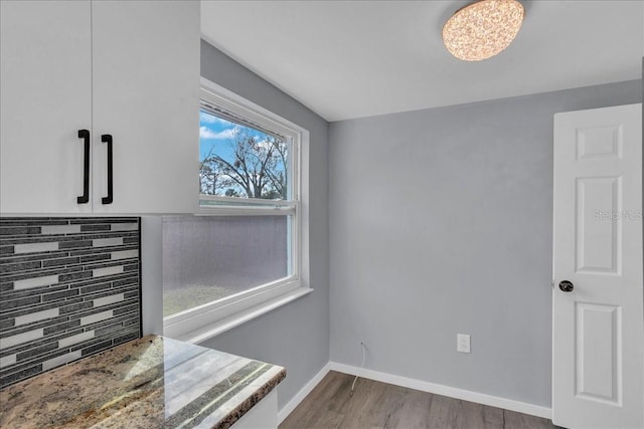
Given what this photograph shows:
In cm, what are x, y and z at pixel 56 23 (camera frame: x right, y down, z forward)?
(-58, -42, 70)

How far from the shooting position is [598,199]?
1.94 meters

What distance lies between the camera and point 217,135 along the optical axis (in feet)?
5.89

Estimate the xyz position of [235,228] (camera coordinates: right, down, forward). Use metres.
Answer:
(-0.53, 0.09, 1.97)

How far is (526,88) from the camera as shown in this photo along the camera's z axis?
2146 millimetres

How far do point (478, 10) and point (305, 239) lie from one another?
1.82m

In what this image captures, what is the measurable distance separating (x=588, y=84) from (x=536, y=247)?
44.0 inches

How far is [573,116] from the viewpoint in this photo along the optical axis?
6.53 feet

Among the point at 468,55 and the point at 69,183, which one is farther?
the point at 468,55

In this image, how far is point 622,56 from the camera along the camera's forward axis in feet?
5.70

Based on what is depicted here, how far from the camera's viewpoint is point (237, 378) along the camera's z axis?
0.96 metres

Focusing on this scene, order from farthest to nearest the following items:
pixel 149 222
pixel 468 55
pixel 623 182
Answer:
1. pixel 623 182
2. pixel 468 55
3. pixel 149 222

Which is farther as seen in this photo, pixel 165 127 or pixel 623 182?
pixel 623 182

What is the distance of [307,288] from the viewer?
2.54 m

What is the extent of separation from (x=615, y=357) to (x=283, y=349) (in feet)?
6.70

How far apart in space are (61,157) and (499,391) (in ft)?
9.31

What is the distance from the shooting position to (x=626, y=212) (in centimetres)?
188

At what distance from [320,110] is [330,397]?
7.36 ft

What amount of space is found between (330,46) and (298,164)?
1.07 m

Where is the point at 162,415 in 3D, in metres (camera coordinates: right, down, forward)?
(-0.39, 0.49, 0.78)

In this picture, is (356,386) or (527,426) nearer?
(527,426)

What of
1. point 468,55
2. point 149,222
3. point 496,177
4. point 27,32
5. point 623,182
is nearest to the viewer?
point 27,32

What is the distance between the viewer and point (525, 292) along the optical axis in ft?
7.41
